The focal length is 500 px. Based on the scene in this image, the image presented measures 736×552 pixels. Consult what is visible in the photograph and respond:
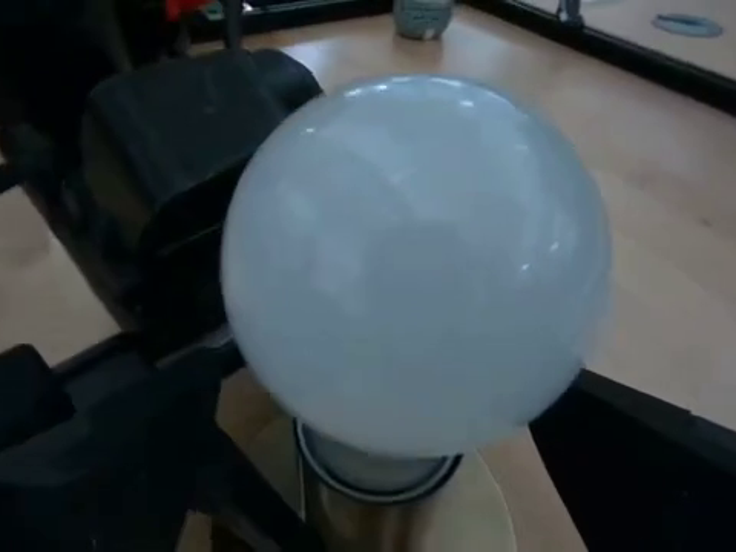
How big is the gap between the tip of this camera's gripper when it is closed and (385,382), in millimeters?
45

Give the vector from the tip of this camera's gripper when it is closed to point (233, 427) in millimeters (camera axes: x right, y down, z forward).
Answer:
(-55, 42, 87)

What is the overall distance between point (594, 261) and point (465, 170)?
0.02 m

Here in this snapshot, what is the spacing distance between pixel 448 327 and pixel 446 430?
0.01 meters

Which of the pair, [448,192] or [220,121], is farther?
[220,121]

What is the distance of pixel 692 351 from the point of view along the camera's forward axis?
0.24 meters

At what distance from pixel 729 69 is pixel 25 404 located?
0.62 metres

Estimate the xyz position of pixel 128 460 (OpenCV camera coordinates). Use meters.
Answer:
(-0.032, 0.025, 0.064)

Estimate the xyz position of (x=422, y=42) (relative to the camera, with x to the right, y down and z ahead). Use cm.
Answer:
(5.7, -24.8, 53.7)

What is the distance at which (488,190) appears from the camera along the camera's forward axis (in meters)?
0.07

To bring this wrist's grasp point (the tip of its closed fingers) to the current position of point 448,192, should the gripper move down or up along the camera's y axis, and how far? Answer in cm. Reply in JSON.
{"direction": "up", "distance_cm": 3.0}

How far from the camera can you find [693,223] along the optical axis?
0.32 meters

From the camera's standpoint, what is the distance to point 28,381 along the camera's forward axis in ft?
0.37

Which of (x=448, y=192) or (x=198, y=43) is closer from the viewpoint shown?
(x=448, y=192)

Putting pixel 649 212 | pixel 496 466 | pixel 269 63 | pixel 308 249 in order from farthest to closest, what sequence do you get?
pixel 649 212 > pixel 496 466 > pixel 269 63 > pixel 308 249

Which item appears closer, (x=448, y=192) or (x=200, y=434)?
(x=448, y=192)

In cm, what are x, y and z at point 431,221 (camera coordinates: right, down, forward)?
(0.8, -0.7, 6.4)

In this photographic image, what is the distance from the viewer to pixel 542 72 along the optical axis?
1.596ft

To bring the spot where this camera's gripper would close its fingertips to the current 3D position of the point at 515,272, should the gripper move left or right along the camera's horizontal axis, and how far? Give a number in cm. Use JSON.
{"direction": "right", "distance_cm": 1.8}

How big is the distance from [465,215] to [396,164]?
0.01m

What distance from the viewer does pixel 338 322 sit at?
6.4cm

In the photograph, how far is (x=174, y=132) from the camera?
0.339 ft

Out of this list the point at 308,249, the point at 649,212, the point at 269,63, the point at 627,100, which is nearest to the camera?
the point at 308,249

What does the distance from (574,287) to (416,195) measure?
0.079 ft

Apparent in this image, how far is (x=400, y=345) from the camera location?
0.06m

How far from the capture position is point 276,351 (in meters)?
0.07

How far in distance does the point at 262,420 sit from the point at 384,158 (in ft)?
0.52
